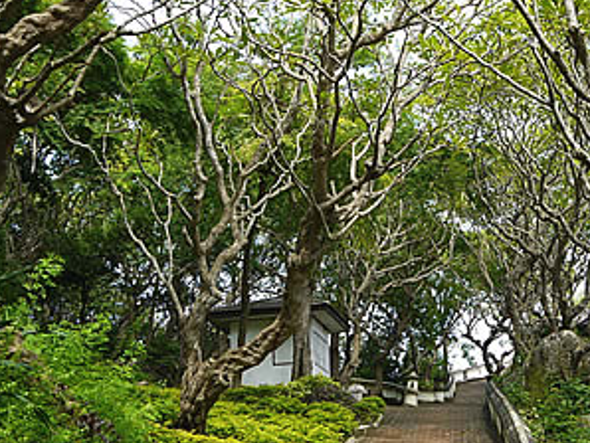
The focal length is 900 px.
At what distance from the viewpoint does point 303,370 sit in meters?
26.8

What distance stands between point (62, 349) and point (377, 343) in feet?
117

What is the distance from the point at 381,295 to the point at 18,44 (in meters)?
27.9

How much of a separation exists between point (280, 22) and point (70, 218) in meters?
12.4

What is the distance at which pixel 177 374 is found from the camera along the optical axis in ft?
107

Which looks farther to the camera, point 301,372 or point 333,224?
point 301,372

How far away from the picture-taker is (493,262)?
32.3 meters

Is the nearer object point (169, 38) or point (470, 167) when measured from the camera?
point (169, 38)

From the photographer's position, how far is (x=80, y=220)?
27.4 meters

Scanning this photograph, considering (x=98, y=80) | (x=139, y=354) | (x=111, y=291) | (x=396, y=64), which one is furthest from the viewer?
(x=111, y=291)

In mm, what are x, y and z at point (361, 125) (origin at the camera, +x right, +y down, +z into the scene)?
(1442, -2048, 19439)

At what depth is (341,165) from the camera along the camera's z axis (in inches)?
923

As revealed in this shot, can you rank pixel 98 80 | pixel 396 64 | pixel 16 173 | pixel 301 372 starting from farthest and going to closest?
pixel 301 372
pixel 16 173
pixel 98 80
pixel 396 64

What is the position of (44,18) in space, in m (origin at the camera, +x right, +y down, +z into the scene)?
(-1.95, -1.61, 7.69)

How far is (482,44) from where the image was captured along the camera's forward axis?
14.6 m

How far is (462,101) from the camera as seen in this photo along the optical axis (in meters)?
18.3

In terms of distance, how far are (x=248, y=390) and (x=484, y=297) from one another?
20.3 meters

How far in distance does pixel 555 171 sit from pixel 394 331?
68.5 feet

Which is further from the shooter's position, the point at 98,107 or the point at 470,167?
the point at 470,167

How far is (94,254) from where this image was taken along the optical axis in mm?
28414

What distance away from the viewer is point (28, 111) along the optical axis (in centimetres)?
836

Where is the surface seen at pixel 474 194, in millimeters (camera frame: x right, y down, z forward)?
(4758, -718, 23686)

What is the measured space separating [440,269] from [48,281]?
2670 cm
